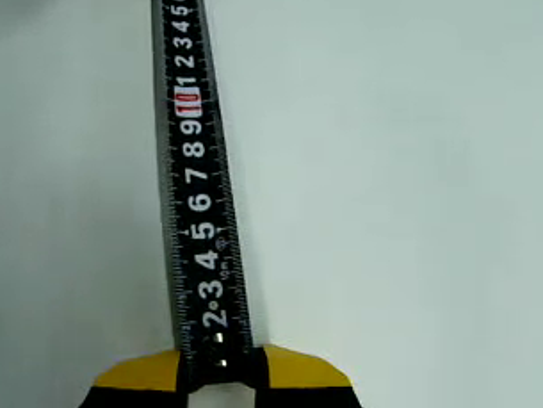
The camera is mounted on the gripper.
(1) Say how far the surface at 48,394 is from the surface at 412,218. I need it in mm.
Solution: about 165 millimeters
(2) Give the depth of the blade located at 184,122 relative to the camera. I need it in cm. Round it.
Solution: about 13 centimeters
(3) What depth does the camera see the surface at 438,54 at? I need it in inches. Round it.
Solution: about 7 inches
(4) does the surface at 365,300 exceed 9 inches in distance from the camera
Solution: no
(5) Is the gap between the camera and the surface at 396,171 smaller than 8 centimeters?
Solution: no
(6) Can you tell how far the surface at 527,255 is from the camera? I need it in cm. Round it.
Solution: about 15 centimeters
